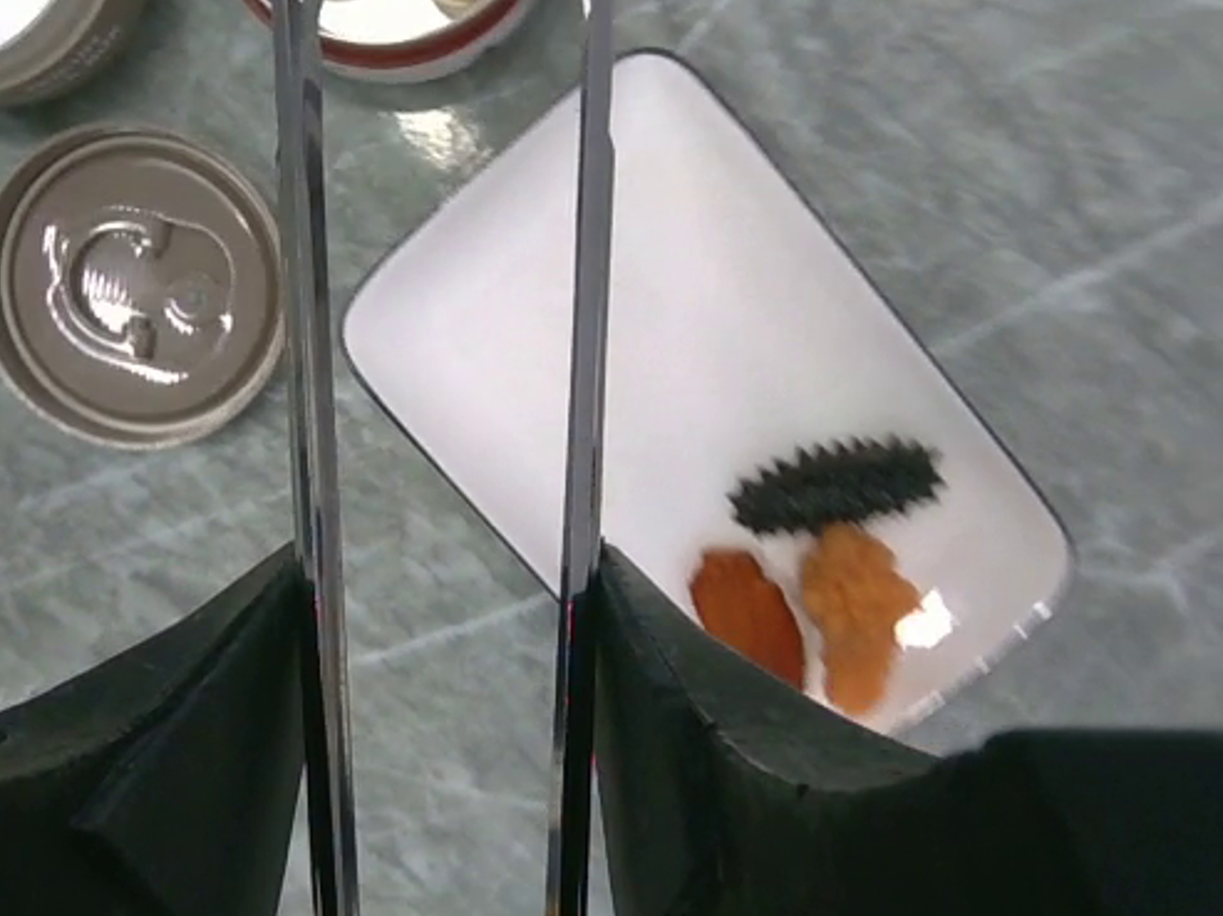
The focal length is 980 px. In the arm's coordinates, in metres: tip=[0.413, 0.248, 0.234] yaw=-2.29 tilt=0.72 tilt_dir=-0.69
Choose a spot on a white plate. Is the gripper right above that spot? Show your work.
White plate: at (666, 274)
Spot straight below the gripper: (491, 400)
Offset right in the image: about 0.063 m
Offset up in the image: about 0.045 m
Image right, in the arm's axes = (cos(yaw), sin(yaw)) = (cos(-2.29), sin(-2.29)) = (-0.659, -0.752)
Image up, in the arm's axes = (-sin(yaw), cos(yaw)) = (0.752, -0.659)
Move = offset right * image right + offset up * image up = 0.063 * (-0.659, -0.752) + 0.045 * (0.752, -0.659) = (-0.008, -0.077) m
New position = tip + move = (0.413, 0.248) + (-0.008, -0.077) = (0.405, 0.171) m
Distance to move = sqrt((-0.008)^2 + (-0.077)^2) = 0.077 m
Lined up (within 0.02 m)? 0.077 >= 0.02, so no
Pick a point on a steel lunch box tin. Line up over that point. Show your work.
Steel lunch box tin: at (393, 1)
Spot straight below the gripper: (491, 400)
Offset right in the image: about -0.034 m
Offset up in the image: about 0.139 m
Image right, in the arm's axes = (cos(yaw), sin(yaw)) = (cos(-2.29), sin(-2.29)) = (-0.659, -0.752)
Image up, in the arm's axes = (-sin(yaw), cos(yaw)) = (0.752, -0.659)
Move = offset right * image right + offset up * image up = -0.034 * (-0.659, -0.752) + 0.139 * (0.752, -0.659) = (0.127, -0.066) m
New position = tip + move = (0.413, 0.248) + (0.127, -0.066) = (0.540, 0.182) m
Distance to move = sqrt(0.127^2 + (-0.066)^2) = 0.143 m
Lined up before moving (within 0.02 m)? 0.143 >= 0.02, so no
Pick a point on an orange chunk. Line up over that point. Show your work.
Orange chunk: at (859, 609)
Spot straight below the gripper: (491, 400)
Offset right in the image: about 0.127 m
Offset up in the image: about -0.068 m
Image right, in the arm's axes = (cos(yaw), sin(yaw)) = (cos(-2.29), sin(-2.29)) = (-0.659, -0.752)
Image up, in the arm's axes = (-sin(yaw), cos(yaw)) = (0.752, -0.659)
Move = offset right * image right + offset up * image up = 0.127 * (-0.659, -0.752) + (-0.068) * (0.752, -0.659) = (-0.135, -0.051) m
New position = tip + move = (0.413, 0.248) + (-0.135, -0.051) = (0.278, 0.197) m
Distance to move = sqrt((-0.135)^2 + (-0.051)^2) = 0.144 m
Lined up before moving (within 0.02 m)? 0.144 >= 0.02, so no
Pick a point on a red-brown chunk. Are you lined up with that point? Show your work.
Red-brown chunk: at (745, 604)
Spot straight below the gripper: (491, 400)
Offset right in the image: about 0.094 m
Offset up in the image: about -0.074 m
Image right, in the arm's axes = (cos(yaw), sin(yaw)) = (cos(-2.29), sin(-2.29)) = (-0.659, -0.752)
Image up, in the arm's axes = (-sin(yaw), cos(yaw)) = (0.752, -0.659)
Move = offset right * image right + offset up * image up = 0.094 * (-0.659, -0.752) + (-0.074) * (0.752, -0.659) = (-0.118, -0.022) m
New position = tip + move = (0.413, 0.248) + (-0.118, -0.022) = (0.295, 0.226) m
Distance to move = sqrt((-0.118)^2 + (-0.022)^2) = 0.120 m
Lined up (within 0.02 m)? 0.120 >= 0.02, so no
